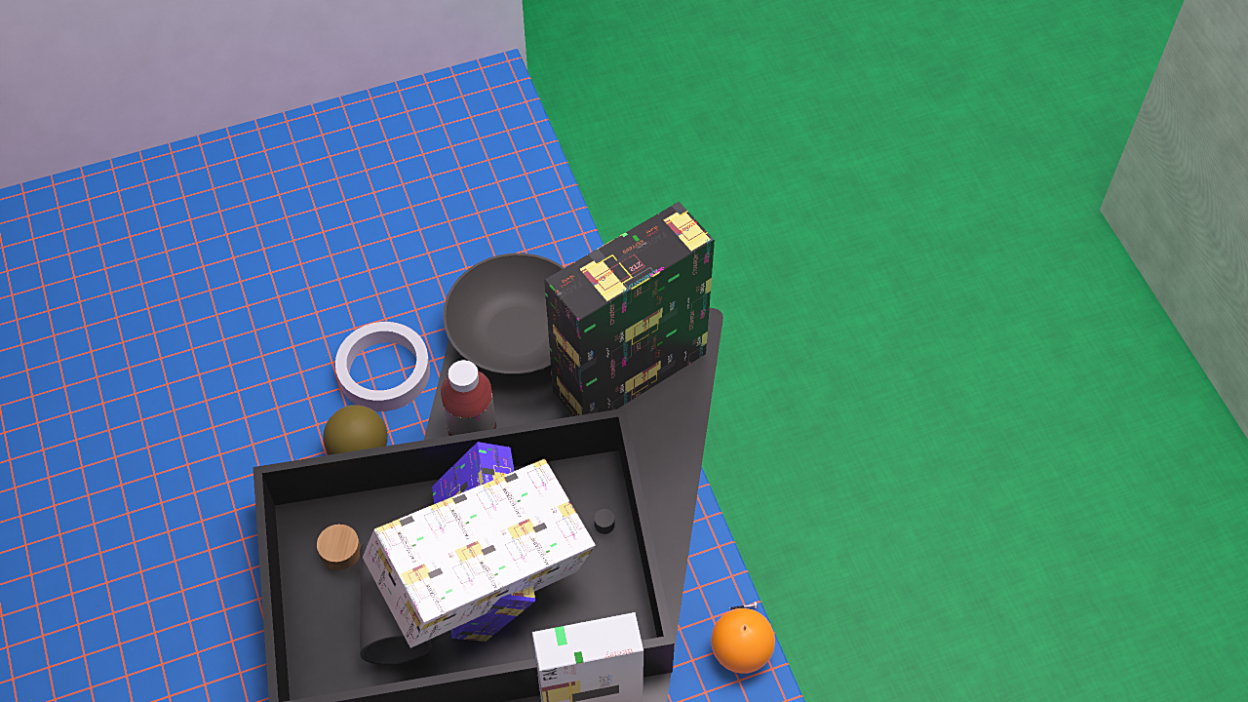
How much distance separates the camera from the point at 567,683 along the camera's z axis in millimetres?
1470

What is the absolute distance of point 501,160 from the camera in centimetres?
195.1

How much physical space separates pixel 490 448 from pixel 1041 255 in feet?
5.37

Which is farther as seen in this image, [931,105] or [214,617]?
[931,105]

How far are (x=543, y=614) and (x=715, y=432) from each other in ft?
3.87

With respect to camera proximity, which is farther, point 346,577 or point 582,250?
point 582,250

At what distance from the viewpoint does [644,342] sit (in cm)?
169.3

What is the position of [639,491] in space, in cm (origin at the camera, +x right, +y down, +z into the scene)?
(1.5, 14.0, 163.2)

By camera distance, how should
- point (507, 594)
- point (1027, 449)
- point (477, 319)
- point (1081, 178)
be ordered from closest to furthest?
point (507, 594) < point (477, 319) < point (1027, 449) < point (1081, 178)

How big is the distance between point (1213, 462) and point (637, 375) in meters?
1.42

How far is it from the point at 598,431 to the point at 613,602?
177 mm

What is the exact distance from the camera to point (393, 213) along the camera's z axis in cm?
191.0

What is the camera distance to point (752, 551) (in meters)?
2.67

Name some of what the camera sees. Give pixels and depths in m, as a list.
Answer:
- cap (604, 521): 1.676 m
- box (476, 551): 1.524 m

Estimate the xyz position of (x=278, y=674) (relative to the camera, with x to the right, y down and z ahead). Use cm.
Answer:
(-32.5, 30.4, 154.4)

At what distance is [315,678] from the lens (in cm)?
160.5

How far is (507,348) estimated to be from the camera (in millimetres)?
1805

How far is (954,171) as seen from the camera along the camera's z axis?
3086 millimetres
